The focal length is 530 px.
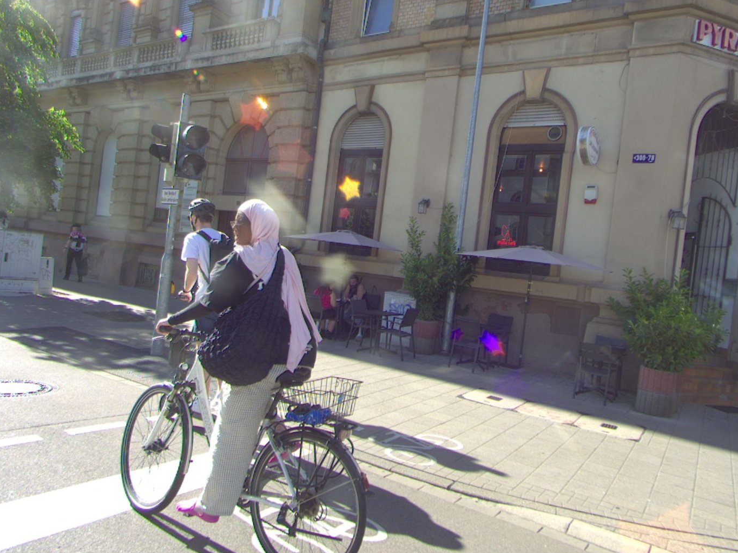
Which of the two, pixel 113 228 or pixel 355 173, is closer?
pixel 355 173

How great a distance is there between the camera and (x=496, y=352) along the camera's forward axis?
10.2 m

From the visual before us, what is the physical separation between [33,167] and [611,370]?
1416cm

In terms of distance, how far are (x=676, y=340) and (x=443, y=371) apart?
343 cm

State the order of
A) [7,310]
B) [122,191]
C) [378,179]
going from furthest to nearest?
[122,191], [378,179], [7,310]

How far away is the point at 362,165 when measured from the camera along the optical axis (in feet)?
41.1

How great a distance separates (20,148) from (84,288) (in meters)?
4.00

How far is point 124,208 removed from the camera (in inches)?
687

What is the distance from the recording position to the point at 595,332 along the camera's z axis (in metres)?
8.96

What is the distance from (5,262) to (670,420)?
13660 mm

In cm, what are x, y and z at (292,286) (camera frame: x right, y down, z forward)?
(-39, 5, 277)

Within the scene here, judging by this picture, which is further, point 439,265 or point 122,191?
point 122,191

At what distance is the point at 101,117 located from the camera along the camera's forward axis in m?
18.2

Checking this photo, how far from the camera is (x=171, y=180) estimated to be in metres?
16.9

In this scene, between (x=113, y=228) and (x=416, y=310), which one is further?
(x=113, y=228)

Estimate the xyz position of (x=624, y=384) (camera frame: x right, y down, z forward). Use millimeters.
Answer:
(4232, 1724, 8622)

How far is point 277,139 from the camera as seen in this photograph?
13.7 m

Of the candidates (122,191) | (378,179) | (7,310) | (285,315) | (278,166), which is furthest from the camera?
(122,191)

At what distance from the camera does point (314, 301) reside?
279cm

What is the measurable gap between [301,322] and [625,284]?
25.3 ft

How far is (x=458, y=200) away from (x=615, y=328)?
391cm

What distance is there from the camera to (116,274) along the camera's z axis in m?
17.3

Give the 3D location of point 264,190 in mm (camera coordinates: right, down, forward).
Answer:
(-2689, -2159, 14114)
